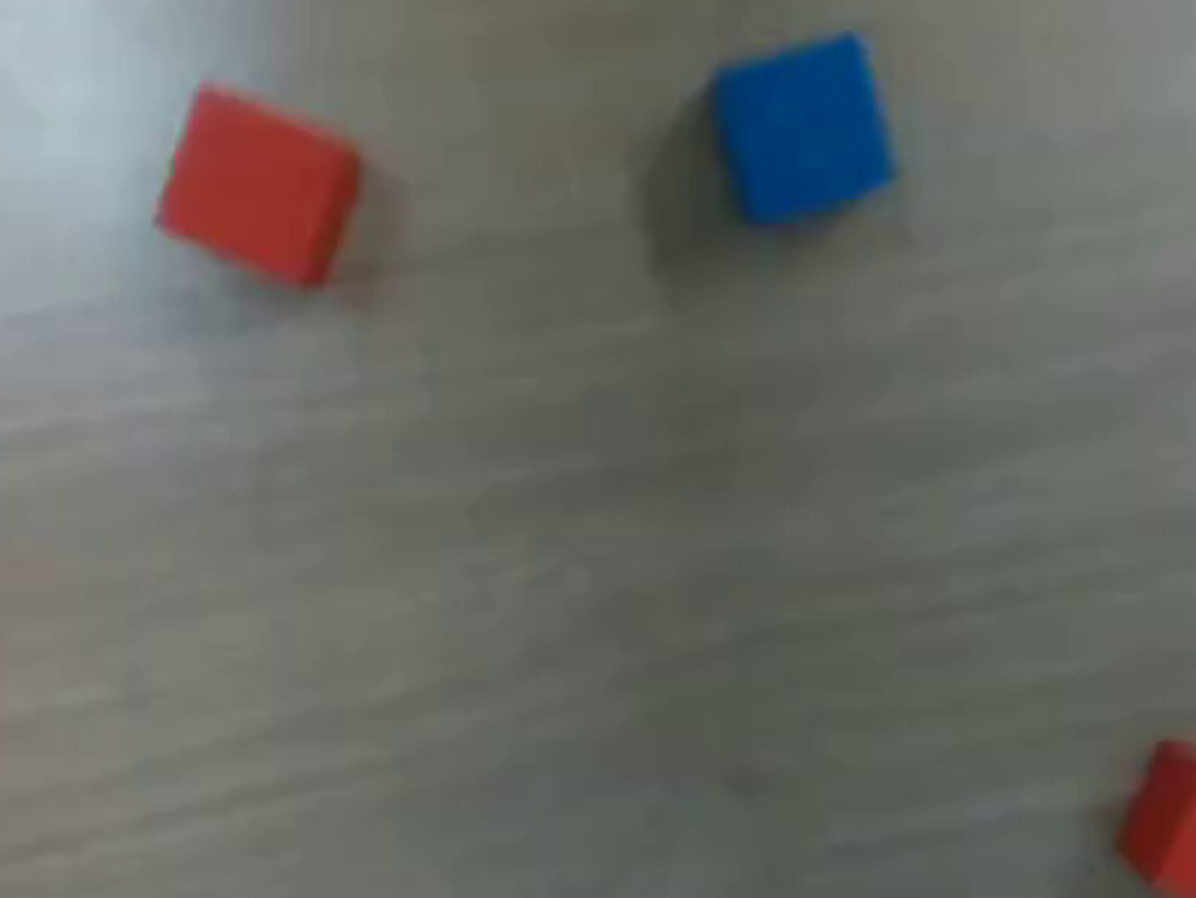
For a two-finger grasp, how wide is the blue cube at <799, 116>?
Maybe 0.027 m.
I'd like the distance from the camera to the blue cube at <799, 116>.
I'd say 0.311 m.
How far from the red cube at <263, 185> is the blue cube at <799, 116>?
Roughly 0.090 m in a straight line.
